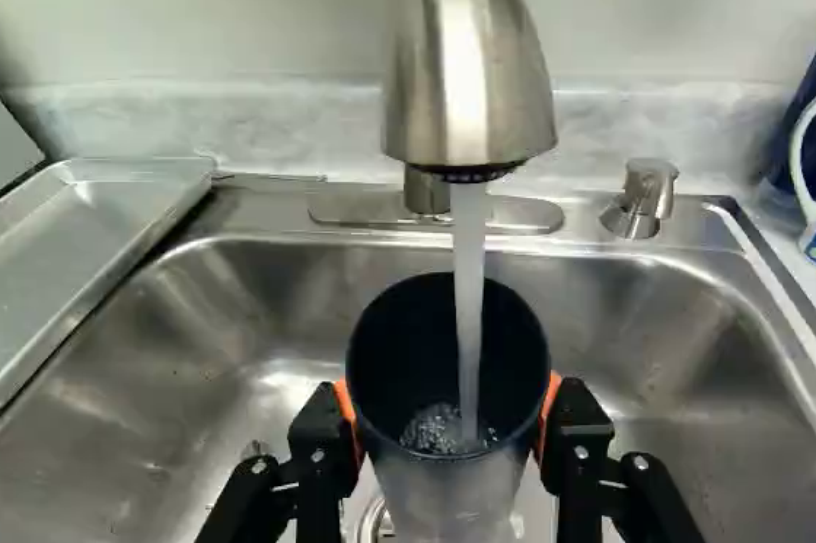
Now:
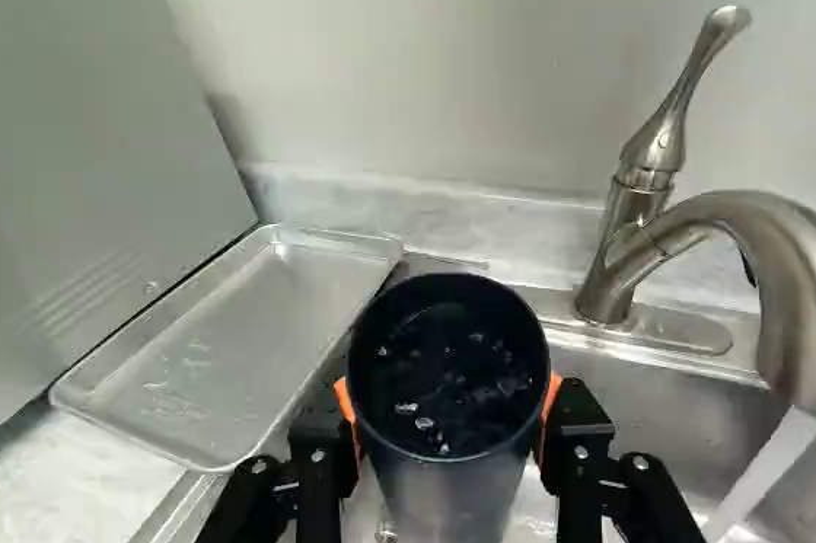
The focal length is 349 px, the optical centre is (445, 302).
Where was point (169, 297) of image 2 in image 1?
out of view
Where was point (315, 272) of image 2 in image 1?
[118, 209]
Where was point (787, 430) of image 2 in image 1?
[459, 218]
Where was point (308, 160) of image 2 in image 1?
[91, 75]
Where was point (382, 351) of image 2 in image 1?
moved
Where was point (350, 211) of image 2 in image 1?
[154, 132]
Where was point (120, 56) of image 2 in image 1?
out of view
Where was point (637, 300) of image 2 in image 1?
hidden
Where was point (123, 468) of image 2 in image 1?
out of view
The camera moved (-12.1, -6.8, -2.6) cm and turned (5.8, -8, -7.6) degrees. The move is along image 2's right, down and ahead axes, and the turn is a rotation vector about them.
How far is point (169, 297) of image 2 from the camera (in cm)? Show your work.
Match in image 1: out of view, so can't triangulate
Depth by eye: about 40.0 cm
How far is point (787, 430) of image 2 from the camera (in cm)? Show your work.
Match in image 1: (459, 218)
Lens distortion: too large to triangulate
Depth by eye: about 14.4 cm
